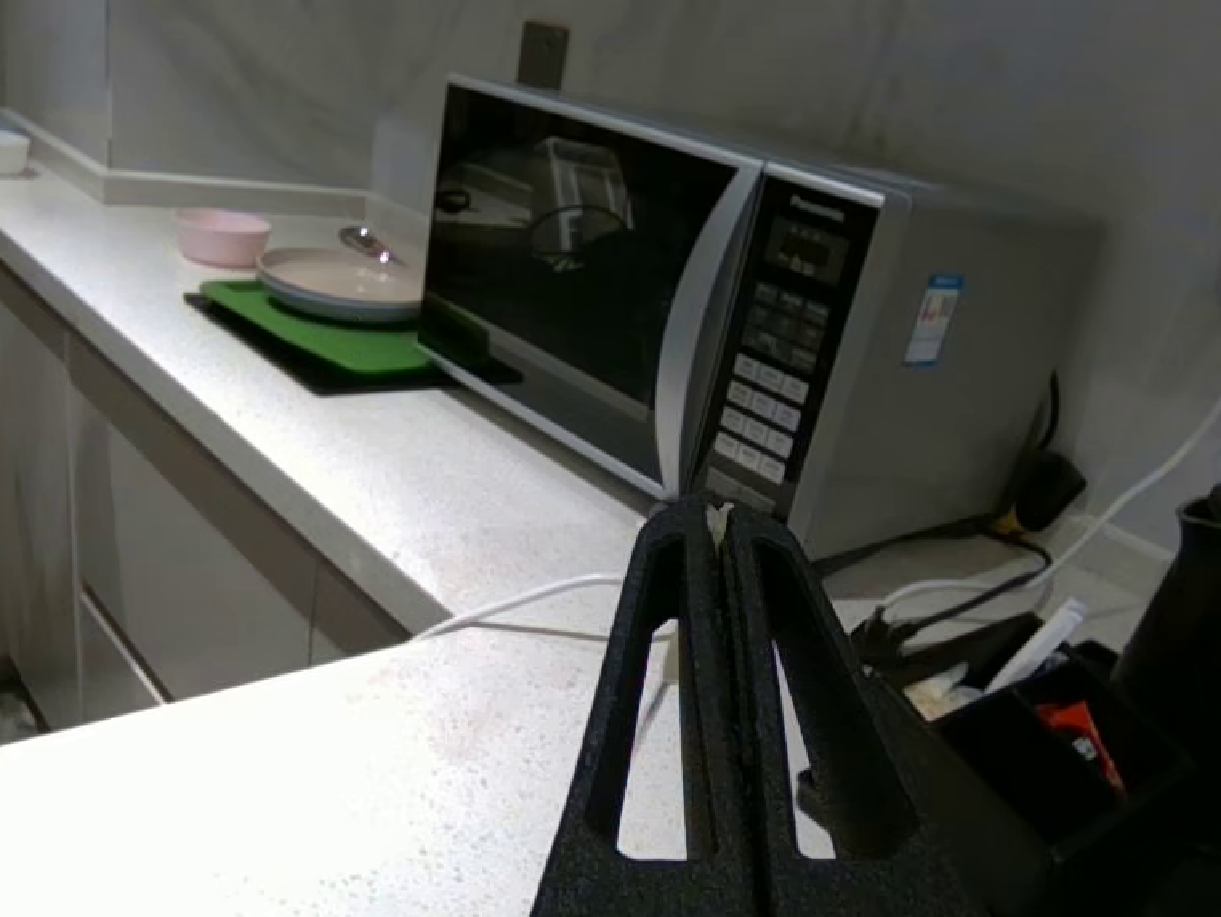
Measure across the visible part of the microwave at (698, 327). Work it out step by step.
Real span ~ 56.0 cm
Opposite edges: (427, 267), (1042, 403)
Apparent span = sqrt((1042 - 427)**2 + (403 - 267)**2) = 630 px
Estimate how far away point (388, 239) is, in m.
1.588
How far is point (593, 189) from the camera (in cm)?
80.3
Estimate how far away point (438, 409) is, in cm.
96.7
